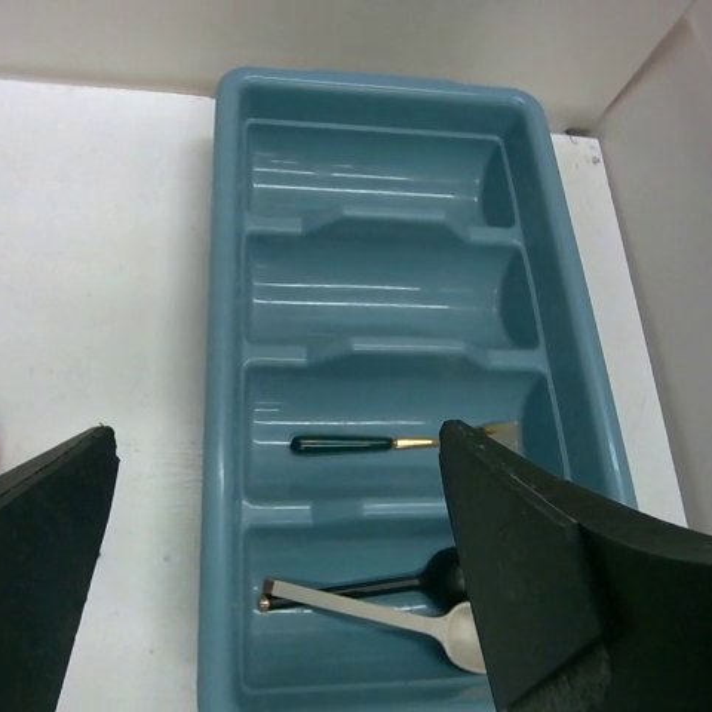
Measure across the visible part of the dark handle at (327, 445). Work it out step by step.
Physical span ≈ 8.3 cm
Edge pixels: (291, 445), (392, 445)
Apparent span = 392 - 291 = 101 px
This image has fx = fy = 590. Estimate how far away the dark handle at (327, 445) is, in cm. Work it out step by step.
Depth = focal length * physical span / apparent span = 590 * 8.3 / 101 = 48.5 cm
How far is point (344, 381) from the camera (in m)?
0.471
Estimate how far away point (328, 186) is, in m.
0.560
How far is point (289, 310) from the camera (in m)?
0.508
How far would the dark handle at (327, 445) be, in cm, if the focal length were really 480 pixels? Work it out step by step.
Depth = focal length * physical span / apparent span = 480 * 8.3 / 101 = 39.4 cm
